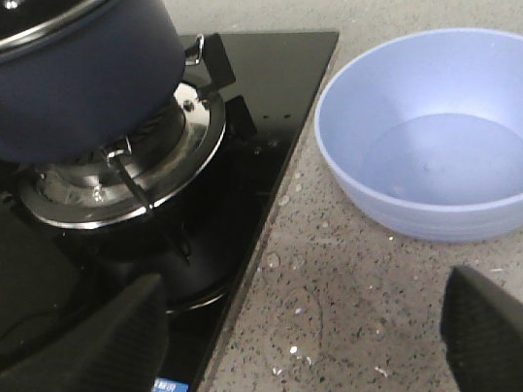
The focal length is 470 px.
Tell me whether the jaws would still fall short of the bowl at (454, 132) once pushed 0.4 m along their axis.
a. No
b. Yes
a. No
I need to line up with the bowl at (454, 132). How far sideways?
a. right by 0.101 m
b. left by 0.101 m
a. right by 0.101 m
